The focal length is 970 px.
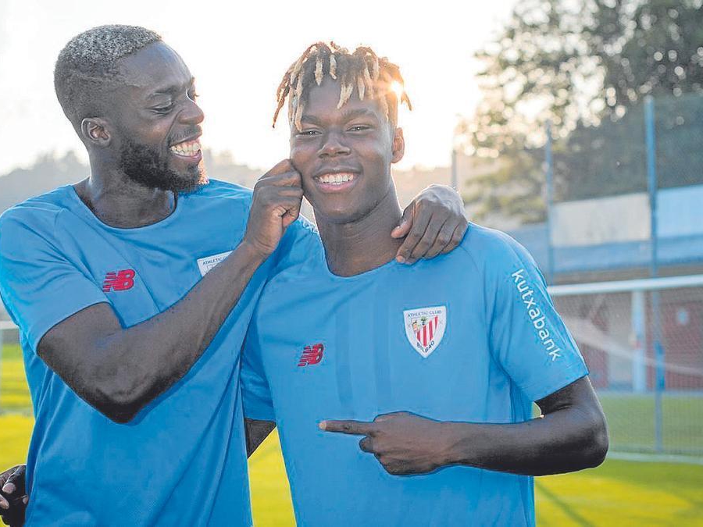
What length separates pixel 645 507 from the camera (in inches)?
359

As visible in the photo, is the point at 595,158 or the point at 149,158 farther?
the point at 595,158

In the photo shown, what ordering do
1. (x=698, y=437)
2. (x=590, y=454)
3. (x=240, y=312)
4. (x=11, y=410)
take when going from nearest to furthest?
(x=590, y=454)
(x=240, y=312)
(x=698, y=437)
(x=11, y=410)

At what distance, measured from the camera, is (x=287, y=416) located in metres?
2.43

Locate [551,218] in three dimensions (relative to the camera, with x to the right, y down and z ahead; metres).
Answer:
(3.32, -0.74, 16.08)

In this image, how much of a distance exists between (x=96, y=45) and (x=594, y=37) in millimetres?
32458

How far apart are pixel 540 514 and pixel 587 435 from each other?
7144 millimetres

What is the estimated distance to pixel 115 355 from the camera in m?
2.27

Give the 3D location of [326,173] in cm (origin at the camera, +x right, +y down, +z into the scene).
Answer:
(-6, -22, 238)

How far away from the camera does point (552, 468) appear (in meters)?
2.11

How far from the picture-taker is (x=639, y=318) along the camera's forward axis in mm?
17807

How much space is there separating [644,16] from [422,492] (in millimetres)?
32376

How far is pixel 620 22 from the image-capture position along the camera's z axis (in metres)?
32.7

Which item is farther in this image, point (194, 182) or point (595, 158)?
point (595, 158)

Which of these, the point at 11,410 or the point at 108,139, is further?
the point at 11,410

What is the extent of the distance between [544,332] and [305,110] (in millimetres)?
797

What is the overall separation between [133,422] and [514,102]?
104ft

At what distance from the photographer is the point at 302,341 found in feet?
8.05

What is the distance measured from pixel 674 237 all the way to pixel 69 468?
1252cm

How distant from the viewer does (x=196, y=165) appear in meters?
2.74

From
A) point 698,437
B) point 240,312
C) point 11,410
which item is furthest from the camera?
point 11,410

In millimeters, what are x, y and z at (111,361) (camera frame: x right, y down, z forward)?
(-563, 229, 2263)

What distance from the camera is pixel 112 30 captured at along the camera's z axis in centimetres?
270
